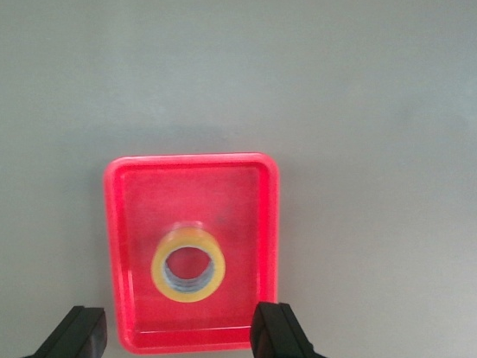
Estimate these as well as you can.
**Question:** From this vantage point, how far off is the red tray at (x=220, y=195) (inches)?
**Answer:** Roughly 21.3 in

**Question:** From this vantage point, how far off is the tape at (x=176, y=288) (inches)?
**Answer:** Roughly 20.9 in

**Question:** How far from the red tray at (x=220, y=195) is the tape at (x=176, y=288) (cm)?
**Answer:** Roughly 16.3 cm

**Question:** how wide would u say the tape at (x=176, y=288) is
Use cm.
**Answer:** Roughly 11.4 cm

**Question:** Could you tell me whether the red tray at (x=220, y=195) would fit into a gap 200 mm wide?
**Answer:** No

